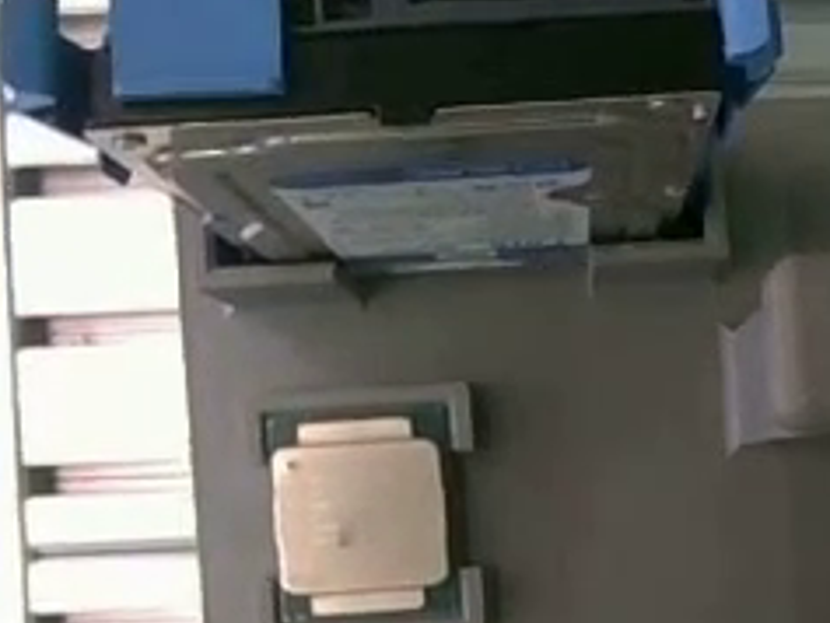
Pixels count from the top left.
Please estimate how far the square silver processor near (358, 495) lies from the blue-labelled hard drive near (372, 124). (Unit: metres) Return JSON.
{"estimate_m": 0.146}
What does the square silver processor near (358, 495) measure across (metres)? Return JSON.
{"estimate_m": 0.043}
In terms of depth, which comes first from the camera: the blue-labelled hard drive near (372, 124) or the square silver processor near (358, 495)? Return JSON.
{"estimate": "blue-labelled hard drive"}
